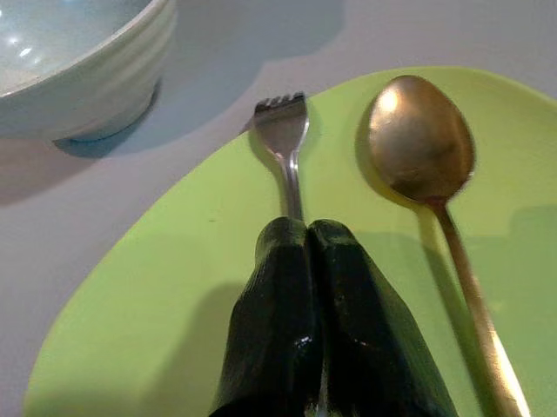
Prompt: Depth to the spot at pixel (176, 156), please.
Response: ~18.2 centimeters

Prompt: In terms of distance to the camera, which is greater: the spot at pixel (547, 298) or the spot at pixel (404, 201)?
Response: The spot at pixel (404, 201)

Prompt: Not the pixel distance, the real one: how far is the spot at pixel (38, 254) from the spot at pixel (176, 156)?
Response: ~7.9 centimeters

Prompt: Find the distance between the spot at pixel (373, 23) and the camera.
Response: ~20.8 centimeters

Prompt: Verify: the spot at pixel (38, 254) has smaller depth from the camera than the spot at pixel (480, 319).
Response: No

